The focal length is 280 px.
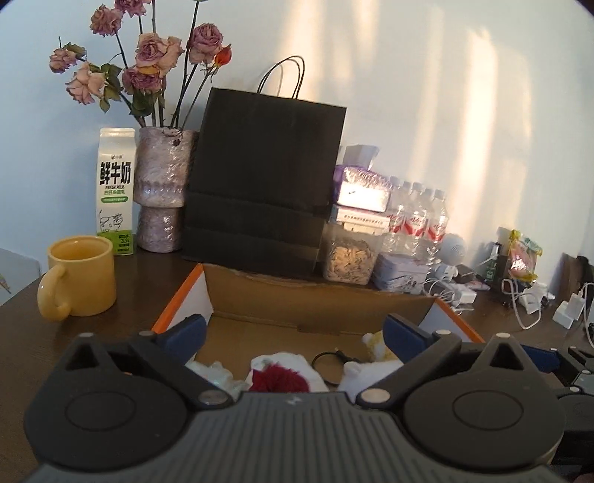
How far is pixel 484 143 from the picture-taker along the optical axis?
0.595 metres

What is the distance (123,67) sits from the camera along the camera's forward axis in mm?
449

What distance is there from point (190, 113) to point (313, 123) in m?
0.251

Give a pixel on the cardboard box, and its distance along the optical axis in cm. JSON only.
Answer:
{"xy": [316, 297], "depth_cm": 34.4}

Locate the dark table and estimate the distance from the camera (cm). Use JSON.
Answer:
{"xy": [149, 268], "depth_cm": 43.4}

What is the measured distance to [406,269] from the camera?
1.738ft

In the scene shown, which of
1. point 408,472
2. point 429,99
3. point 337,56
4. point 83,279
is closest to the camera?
point 408,472

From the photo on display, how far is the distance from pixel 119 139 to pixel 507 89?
3.288 ft

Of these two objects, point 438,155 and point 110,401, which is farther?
point 438,155

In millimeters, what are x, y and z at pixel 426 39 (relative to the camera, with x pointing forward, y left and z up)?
(500, -332, 533)

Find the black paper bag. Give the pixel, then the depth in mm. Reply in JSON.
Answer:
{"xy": [260, 178], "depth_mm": 477}

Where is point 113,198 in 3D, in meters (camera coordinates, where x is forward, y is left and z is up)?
(0.407, 0.321, 0.088)

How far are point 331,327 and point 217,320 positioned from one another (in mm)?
150

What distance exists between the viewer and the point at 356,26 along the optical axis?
487mm

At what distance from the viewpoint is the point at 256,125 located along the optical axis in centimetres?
45.2

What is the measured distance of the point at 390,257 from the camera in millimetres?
553

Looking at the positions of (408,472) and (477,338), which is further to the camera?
(477,338)

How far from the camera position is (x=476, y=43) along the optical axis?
0.500m

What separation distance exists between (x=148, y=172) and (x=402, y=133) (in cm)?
55.1

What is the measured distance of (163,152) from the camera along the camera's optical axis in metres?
0.435

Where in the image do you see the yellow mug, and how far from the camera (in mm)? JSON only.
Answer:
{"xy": [80, 277], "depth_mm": 248}
